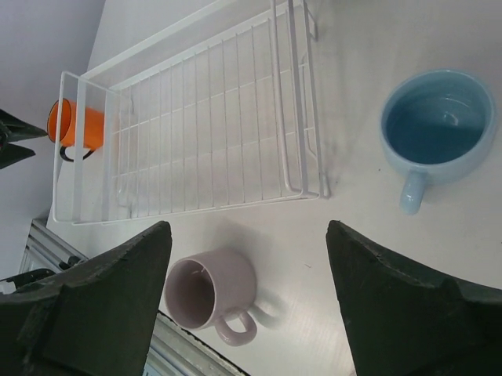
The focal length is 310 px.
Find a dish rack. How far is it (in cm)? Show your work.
Position in the image: (212, 127)
Opposite edges: (173, 25), (194, 210)
Apparent span = sqrt((194 - 173)**2 + (210 - 25)**2) = 186 px
Physical span ~ 29.1 cm
Depth = focal length * physical span / apparent span = 310 * 29.1 / 186 = 48.5 cm
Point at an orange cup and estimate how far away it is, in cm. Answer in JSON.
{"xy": [95, 117], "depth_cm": 62.6}
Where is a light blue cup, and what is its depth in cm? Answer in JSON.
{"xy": [438, 117], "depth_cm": 33.5}
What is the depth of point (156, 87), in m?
0.586
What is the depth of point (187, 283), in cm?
43.4
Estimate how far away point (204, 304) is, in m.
0.441
